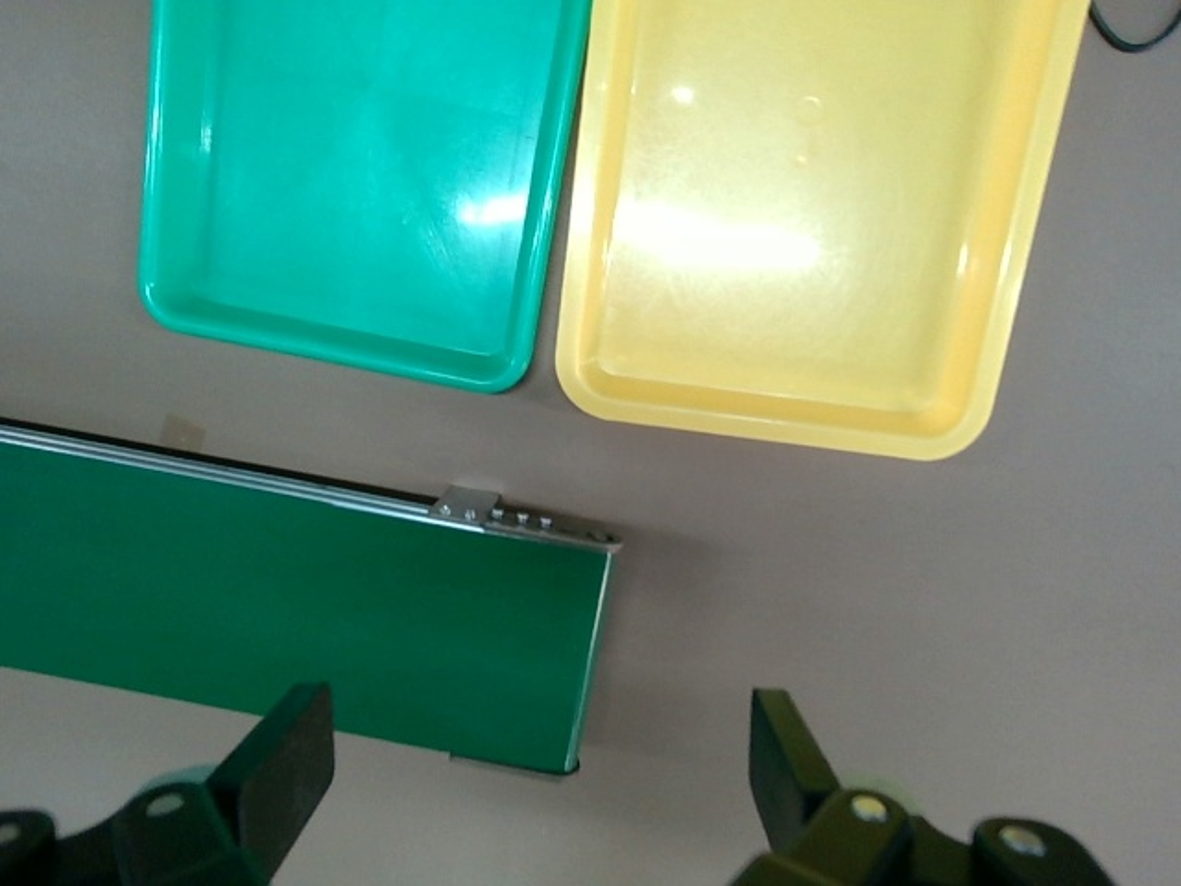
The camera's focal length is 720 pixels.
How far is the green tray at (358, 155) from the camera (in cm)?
44.0
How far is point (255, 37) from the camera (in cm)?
43.5
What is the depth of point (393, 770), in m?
0.532
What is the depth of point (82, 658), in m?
0.448
